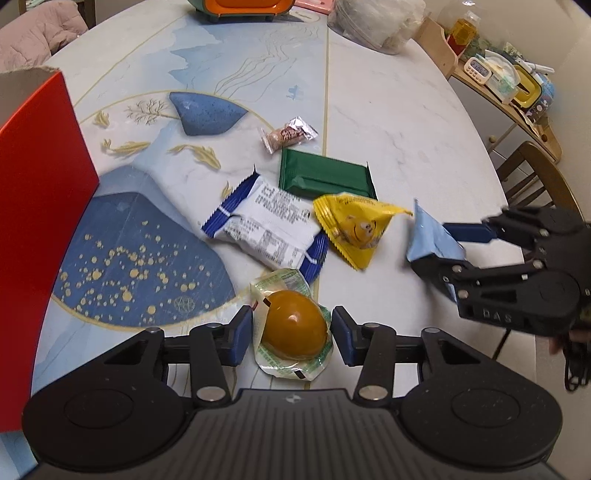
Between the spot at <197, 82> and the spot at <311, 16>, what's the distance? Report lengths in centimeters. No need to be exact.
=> 45 cm or so.
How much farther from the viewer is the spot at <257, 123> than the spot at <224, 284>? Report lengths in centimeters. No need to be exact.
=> It's 8 cm deeper.
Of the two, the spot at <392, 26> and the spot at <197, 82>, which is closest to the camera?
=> That's the spot at <197, 82>.
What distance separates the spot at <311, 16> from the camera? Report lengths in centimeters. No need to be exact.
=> Depth: 49 cm.
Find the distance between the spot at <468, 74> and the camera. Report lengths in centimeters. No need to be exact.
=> About 55 cm from the camera.
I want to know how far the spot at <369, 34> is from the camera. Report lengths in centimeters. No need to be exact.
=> It's roughly 43 cm from the lens.
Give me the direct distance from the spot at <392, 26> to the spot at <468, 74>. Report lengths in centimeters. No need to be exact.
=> I'd say 33 cm.
